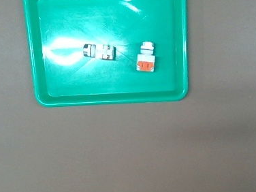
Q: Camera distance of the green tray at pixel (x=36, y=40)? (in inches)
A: ~23.6 in.
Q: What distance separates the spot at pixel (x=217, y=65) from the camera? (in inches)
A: ~23.0 in.
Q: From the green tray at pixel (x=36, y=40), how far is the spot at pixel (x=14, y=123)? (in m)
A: ~0.199 m.
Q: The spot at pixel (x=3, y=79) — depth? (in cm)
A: ~62.1 cm.
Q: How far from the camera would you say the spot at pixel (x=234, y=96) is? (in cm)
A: ~58.9 cm.
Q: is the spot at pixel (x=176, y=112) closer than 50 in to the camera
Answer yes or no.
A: Yes.
